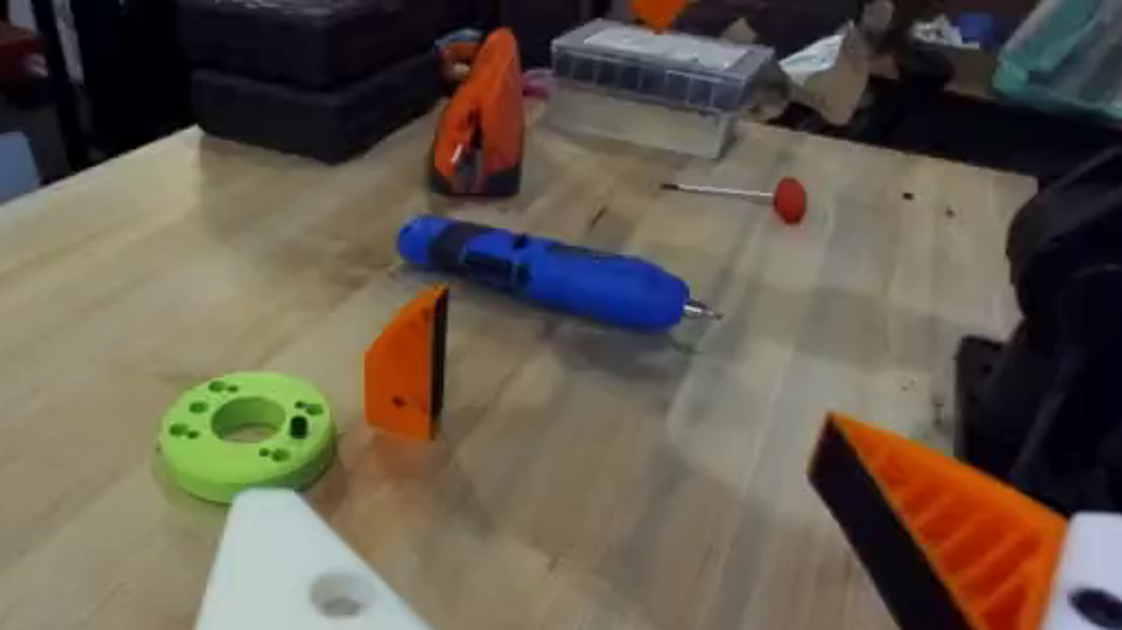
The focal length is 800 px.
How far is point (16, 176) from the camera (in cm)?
149.1
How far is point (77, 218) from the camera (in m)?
0.627
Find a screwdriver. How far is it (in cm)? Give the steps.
Position in the image: (545, 273)
Edge pixels: (397, 242), (714, 312)
Span in pixels = sqrt((714 - 397)^2 + (312 - 242)^2) = 325 px
Actual span: about 22.2 cm
Distance = focal length * actual span / span in pixels = 800 * 22.2 / 325 = 54.6 cm
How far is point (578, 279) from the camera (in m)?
0.520
